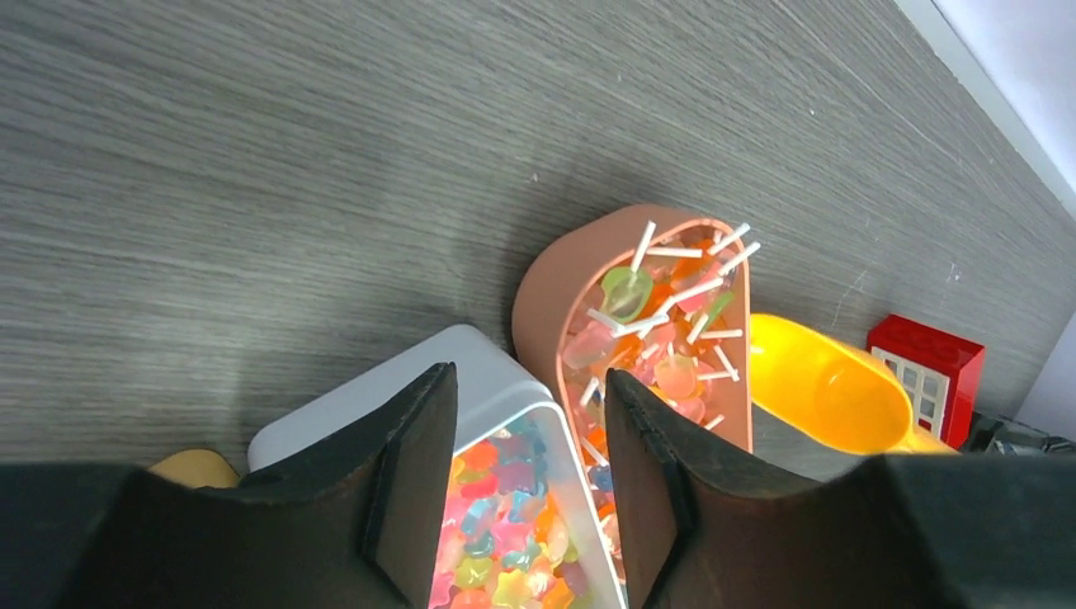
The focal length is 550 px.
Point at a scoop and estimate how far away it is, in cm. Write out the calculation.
Location: (827, 387)
Endpoints: (827, 444), (865, 352)
Size in pixels = √((865 - 827)² + (444 - 352)²) = 100 px
True size ≈ 6.1 cm
Distance = focal length · true size / size in pixels = 550 · 6.1 / 100 = 33.5 cm
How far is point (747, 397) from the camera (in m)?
0.274
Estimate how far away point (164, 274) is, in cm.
16.2
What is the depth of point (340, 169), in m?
0.178
